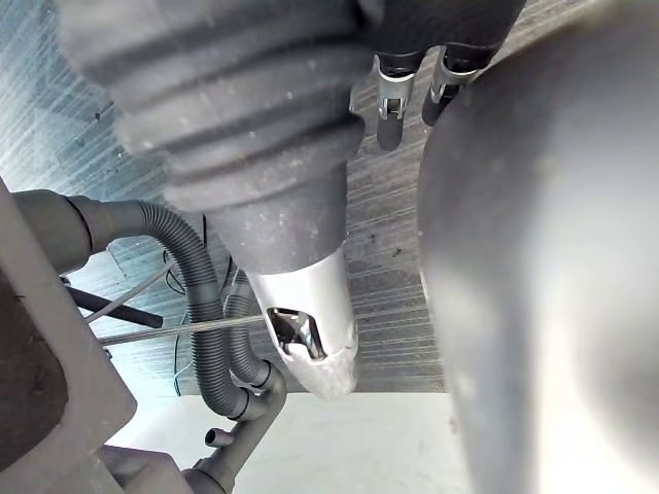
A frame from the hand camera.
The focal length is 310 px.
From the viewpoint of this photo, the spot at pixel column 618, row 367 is 3 centimeters away.
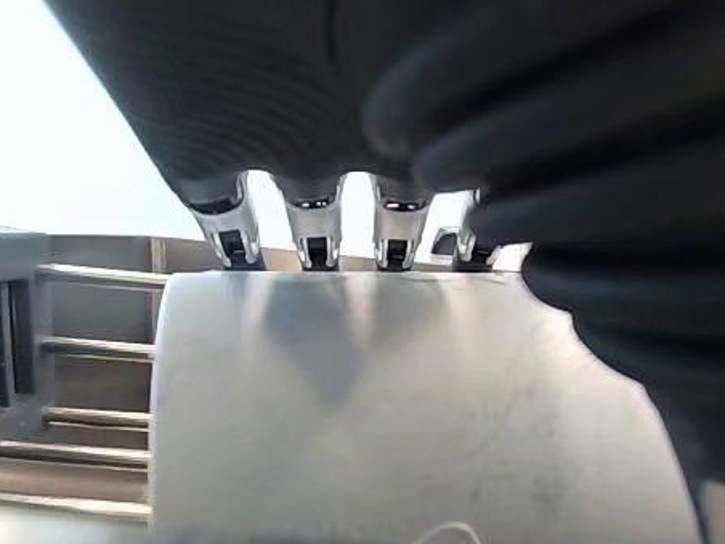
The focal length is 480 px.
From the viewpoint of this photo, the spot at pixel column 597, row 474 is 9 centimeters away.
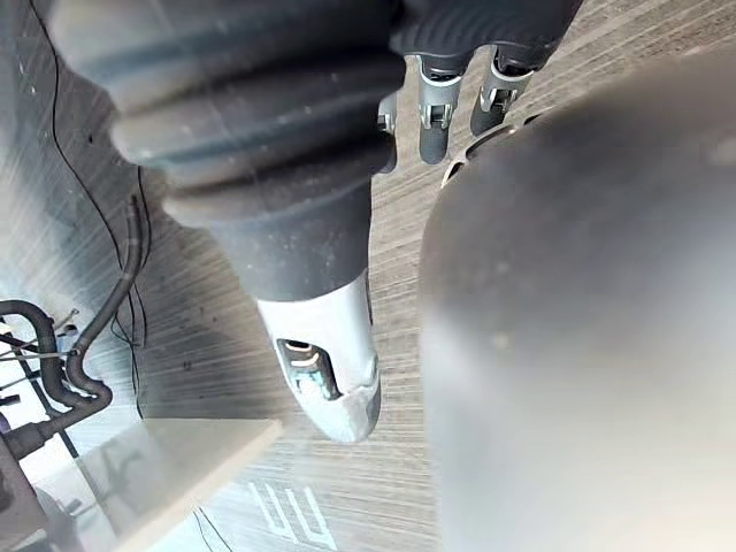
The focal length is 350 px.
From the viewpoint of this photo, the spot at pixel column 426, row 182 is 65 centimeters away.
